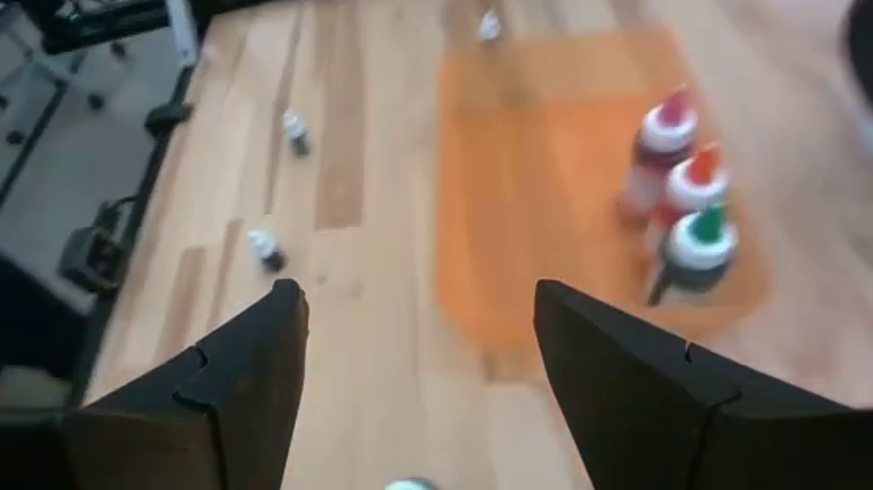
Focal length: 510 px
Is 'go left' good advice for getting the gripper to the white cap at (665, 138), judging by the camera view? no
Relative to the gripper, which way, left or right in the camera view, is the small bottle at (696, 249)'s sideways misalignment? right
